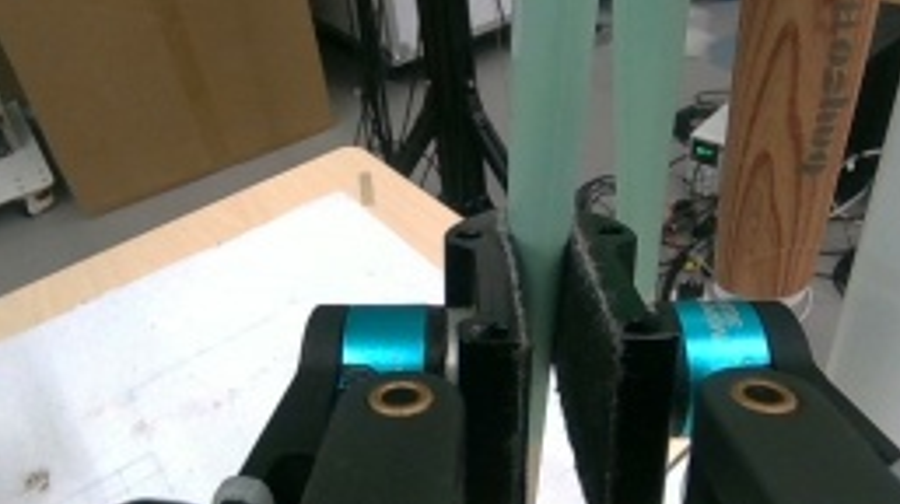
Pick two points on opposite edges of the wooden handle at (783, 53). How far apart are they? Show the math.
True span: about 2.1 cm
Endpoints: (738, 45), (861, 69)
Apparent span = sqrt((861 - 738)^2 + (69 - 45)^2) = 125 px
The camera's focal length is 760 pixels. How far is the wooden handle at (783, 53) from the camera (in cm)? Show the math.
Depth = focal length * true span / apparent span = 760 * 2.1 / 125 = 12.8 cm
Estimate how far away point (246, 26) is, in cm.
197.1
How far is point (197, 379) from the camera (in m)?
0.58
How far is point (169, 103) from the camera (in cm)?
195.6
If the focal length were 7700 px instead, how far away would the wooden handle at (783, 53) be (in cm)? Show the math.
Depth = focal length * true span / apparent span = 7700 * 2.1 / 125 = 129.4 cm
